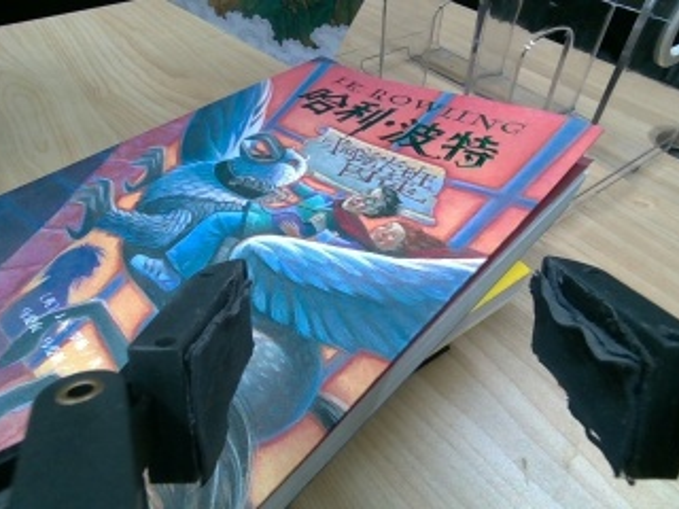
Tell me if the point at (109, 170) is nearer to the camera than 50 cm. yes
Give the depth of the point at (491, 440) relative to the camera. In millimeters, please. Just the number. 189
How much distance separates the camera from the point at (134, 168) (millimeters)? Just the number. 199
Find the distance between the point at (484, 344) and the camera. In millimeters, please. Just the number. 221
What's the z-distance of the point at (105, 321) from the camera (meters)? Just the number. 0.144
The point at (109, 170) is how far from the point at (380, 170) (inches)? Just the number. 4.5
